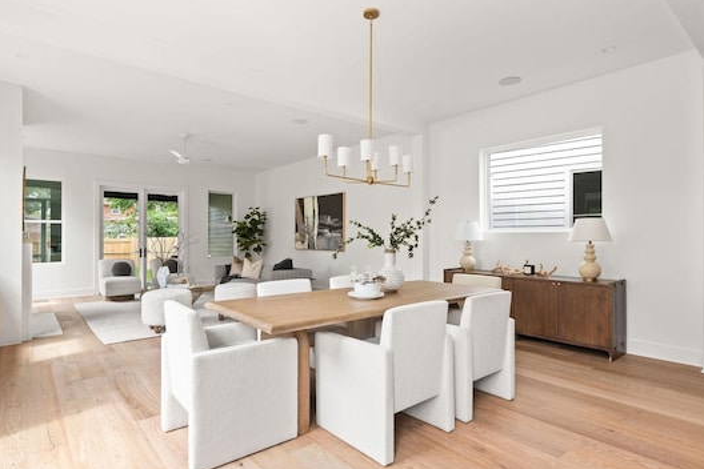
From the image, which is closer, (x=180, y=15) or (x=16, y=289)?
(x=180, y=15)

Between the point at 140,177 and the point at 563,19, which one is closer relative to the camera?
the point at 563,19

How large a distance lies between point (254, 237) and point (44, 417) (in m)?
6.72

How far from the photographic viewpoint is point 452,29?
3.30 metres

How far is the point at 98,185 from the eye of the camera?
7557 mm

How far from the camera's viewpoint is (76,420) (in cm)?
248

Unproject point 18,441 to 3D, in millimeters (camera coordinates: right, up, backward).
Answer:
(-1806, -1119, -2199)

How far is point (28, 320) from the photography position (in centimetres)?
428

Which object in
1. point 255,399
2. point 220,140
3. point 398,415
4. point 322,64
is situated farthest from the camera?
point 220,140

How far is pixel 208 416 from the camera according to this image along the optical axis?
194 centimetres

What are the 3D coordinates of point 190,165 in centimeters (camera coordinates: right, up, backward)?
(-339, 144, -863)

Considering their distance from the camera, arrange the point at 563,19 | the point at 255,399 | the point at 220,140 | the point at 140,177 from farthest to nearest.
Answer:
1. the point at 140,177
2. the point at 220,140
3. the point at 563,19
4. the point at 255,399

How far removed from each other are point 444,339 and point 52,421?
238 centimetres

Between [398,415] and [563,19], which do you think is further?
[563,19]

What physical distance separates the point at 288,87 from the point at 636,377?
13.5 ft

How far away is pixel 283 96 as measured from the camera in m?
4.40

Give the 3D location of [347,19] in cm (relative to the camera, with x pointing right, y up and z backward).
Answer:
(-4, 160, -312)

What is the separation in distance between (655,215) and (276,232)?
266 inches

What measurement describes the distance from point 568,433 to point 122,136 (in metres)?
6.52

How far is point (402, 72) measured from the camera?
412cm

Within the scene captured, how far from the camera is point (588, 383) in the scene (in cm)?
325

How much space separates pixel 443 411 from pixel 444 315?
0.57 m

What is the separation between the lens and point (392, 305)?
2.52 metres
